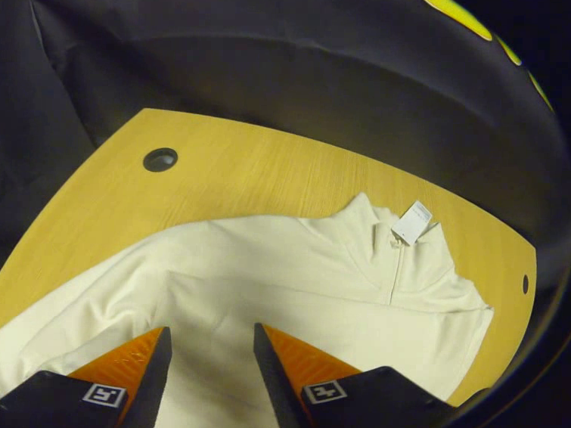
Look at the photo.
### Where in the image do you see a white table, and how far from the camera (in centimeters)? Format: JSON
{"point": null, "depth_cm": null}

### The surface at x=207, y=245 — depth (centimeters)? Format: JSON
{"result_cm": 24.6}

### Depth to the surface at x=235, y=386, please. Report lengths in centimeters. Format: JSON
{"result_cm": 16.2}

### Point to a cream garment. Format: JSON
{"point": [271, 282]}

